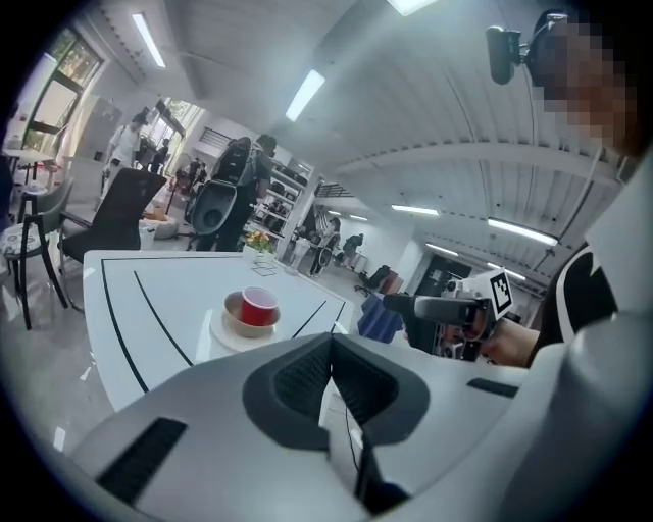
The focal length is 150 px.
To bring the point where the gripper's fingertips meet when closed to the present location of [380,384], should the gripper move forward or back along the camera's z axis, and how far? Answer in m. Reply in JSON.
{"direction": "back", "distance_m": 0.047}

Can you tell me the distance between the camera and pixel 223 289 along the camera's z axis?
377mm

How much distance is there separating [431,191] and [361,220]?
296.0 cm

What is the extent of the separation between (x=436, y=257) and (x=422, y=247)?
811 millimetres

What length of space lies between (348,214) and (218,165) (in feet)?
16.709

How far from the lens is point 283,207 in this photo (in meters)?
3.573

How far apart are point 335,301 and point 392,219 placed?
16.698 feet

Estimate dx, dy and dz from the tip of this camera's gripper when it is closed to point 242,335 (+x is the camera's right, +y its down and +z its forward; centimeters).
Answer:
(-17.4, 8.9, 14.7)

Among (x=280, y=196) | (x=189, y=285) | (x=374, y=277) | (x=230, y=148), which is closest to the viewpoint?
(x=189, y=285)

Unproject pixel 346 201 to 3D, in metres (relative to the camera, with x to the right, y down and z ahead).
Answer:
(0.630, -2.189, 5.363)

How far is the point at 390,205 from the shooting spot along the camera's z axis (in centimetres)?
440.5

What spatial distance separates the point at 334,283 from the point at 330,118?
367.0 centimetres

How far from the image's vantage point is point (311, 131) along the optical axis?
2.550 metres

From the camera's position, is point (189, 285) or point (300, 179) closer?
point (189, 285)

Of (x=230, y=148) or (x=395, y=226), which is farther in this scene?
(x=395, y=226)

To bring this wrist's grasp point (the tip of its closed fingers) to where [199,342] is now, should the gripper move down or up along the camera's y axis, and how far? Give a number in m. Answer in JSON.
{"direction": "down", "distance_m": 0.084}

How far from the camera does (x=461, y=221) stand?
9.980 feet

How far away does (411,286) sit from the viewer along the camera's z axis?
555.1 centimetres

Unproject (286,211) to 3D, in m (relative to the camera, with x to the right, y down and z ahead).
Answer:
(-1.054, -1.237, 3.635)

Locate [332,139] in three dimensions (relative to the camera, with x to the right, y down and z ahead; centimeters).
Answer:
(6.3, -247.0, 263.1)

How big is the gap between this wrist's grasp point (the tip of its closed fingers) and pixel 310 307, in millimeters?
446

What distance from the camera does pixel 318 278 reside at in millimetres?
3969

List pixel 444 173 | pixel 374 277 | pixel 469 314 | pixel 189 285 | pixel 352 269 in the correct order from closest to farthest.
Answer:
pixel 469 314
pixel 189 285
pixel 444 173
pixel 374 277
pixel 352 269

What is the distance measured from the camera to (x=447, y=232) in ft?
13.445

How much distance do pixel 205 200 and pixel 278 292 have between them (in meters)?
1.185

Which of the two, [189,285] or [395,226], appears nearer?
[189,285]

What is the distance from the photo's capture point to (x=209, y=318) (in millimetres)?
259
